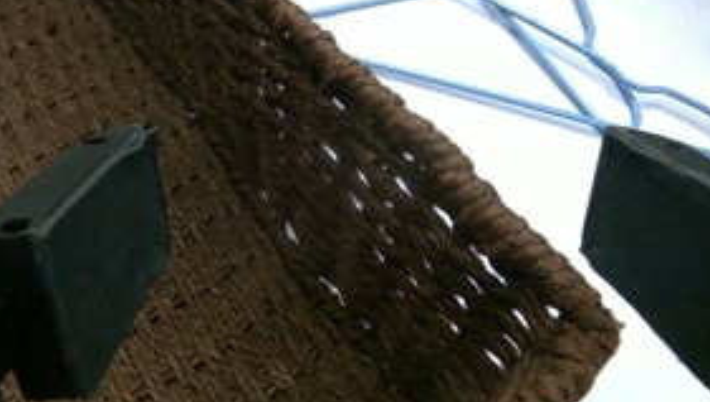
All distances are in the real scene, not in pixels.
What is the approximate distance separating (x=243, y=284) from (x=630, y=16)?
1.046ft

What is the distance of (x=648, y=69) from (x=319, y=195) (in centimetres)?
26.4

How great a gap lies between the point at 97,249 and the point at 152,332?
0.476 ft

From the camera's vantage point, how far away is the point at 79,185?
0.07 meters

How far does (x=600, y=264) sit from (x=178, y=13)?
181 millimetres

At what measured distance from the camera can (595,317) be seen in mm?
103

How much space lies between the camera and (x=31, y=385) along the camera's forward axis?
0.07 metres

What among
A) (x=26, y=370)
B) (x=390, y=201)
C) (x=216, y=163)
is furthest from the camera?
(x=216, y=163)

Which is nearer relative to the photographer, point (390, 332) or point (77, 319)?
point (77, 319)

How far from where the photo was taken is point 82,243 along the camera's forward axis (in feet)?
0.24

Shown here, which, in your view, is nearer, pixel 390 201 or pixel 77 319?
pixel 77 319

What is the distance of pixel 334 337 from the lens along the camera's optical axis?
21.8 cm

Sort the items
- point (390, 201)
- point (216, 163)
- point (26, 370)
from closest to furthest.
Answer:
point (26, 370) < point (390, 201) < point (216, 163)

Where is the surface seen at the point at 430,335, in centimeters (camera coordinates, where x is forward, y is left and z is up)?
(16.5, -2.3, -4.0)

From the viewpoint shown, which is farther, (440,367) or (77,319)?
(440,367)

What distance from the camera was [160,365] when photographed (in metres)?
0.20

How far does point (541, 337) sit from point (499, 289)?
1.5cm

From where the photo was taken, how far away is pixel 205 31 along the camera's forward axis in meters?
0.20

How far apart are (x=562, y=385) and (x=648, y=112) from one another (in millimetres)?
275

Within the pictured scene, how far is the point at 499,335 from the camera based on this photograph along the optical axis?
0.441ft

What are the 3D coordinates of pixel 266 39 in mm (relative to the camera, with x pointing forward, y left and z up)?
(162, 26, 48)

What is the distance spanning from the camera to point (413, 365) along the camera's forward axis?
7.39 inches

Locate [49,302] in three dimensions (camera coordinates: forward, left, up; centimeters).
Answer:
(6.7, 3.8, -1.3)
